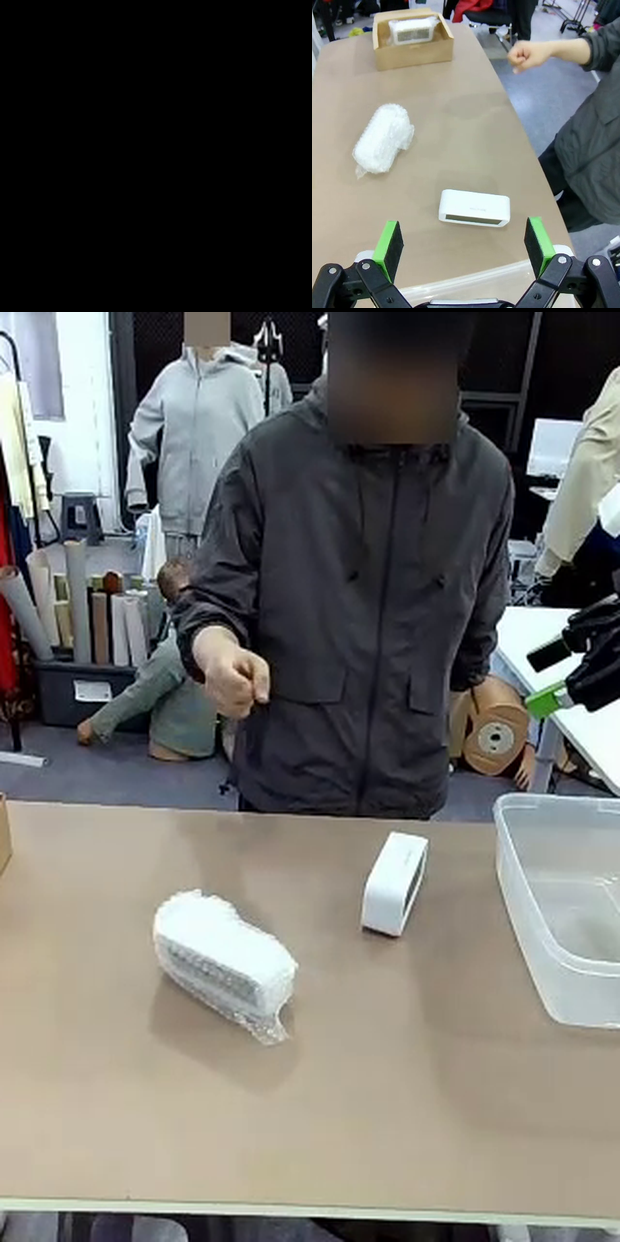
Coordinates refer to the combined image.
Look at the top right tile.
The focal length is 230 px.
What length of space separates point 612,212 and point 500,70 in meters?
1.840

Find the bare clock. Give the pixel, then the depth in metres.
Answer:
(474, 208), 0.422 metres

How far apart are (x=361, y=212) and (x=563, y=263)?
0.462 metres

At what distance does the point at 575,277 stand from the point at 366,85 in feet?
2.302

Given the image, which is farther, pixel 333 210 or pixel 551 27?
pixel 551 27

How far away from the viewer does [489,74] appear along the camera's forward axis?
2.348ft

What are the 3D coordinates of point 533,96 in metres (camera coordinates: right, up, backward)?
(0.606, 0.519, -2.015)

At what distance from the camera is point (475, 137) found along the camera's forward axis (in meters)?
0.588

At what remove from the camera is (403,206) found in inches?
18.79

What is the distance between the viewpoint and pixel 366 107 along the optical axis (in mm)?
597

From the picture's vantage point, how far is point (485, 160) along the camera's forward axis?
55.7cm

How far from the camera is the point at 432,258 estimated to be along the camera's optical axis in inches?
17.01

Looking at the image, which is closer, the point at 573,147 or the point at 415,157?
the point at 415,157

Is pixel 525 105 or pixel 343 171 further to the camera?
pixel 525 105

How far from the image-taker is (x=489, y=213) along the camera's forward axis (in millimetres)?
420

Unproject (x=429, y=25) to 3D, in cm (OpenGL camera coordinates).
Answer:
(-12.3, 43.7, -70.5)

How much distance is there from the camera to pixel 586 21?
10.042 ft

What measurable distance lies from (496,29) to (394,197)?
2543 millimetres
